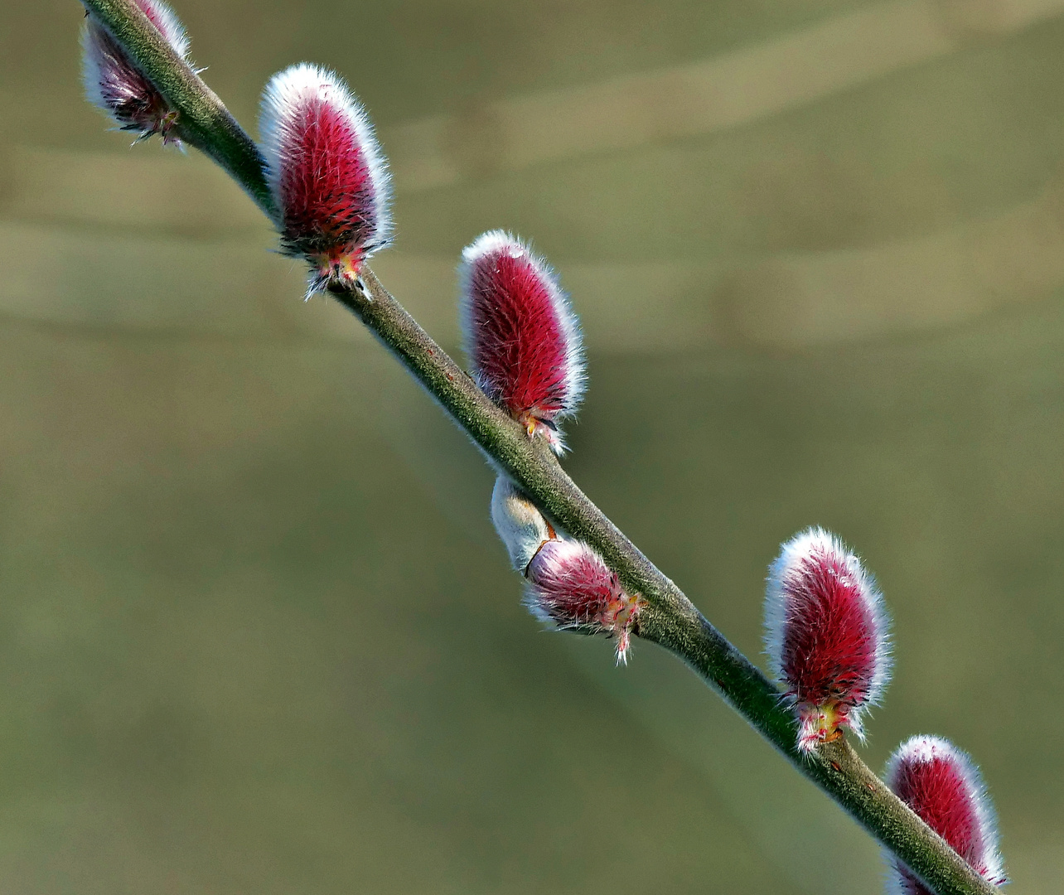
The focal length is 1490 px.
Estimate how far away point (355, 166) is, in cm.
12.7
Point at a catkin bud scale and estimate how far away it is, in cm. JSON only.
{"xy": [518, 524], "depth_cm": 13.4}
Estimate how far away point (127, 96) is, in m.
0.129
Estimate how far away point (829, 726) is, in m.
0.134
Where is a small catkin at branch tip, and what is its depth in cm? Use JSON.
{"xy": [325, 175], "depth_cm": 12.5}
